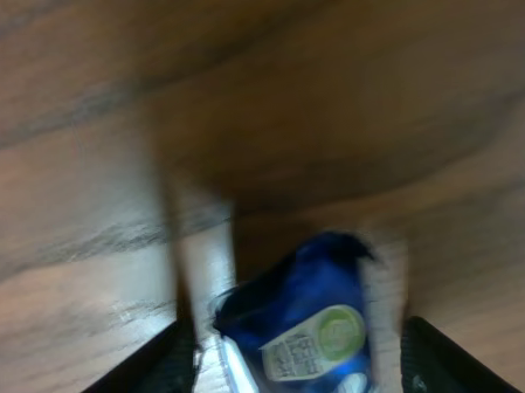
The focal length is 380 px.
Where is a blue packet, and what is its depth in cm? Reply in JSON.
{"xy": [289, 323], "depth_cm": 7.1}
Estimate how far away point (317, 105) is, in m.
0.07
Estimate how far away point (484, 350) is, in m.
0.10
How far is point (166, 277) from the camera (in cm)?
9.0
